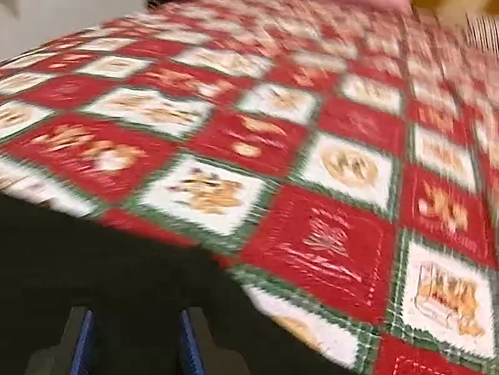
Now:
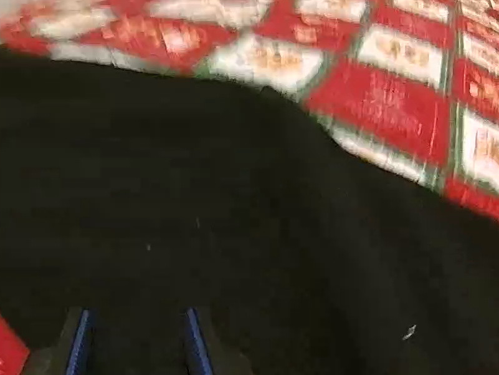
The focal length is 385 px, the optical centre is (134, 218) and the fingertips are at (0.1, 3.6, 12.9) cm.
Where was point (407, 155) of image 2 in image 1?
[342, 316]
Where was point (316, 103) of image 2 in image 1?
[249, 255]
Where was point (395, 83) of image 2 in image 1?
[338, 214]
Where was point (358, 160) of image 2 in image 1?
[288, 336]
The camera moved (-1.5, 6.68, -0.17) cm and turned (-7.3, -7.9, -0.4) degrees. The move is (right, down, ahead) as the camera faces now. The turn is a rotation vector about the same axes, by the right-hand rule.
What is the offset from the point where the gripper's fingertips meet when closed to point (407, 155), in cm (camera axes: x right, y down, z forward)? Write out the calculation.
Match in image 1: (342, 316)
Lens distortion: too large to triangulate
Estimated depth ≈ 17.1 cm
Right of the camera ≈ 15.1 cm
Down from the camera ≈ -3.5 cm
Offset = (right, down, depth) - fingertips = (15.1, -3.5, 17.1) - (0.1, 3.6, 12.9) = (15.0, -7.1, 4.2) cm
Is that point where the fingertips would close? no
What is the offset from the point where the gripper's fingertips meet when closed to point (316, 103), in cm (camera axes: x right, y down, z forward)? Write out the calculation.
Match in image 1: (249, 255)
Lens distortion: too large to triangulate
Estimated depth ≈ 21.5 cm
Right of the camera ≈ 11.4 cm
Down from the camera ≈ -7.3 cm
Offset = (right, down, depth) - fingertips = (11.4, -7.3, 21.5) - (0.1, 3.6, 12.9) = (11.3, -10.9, 8.6) cm
Is that point where the fingertips would close? no
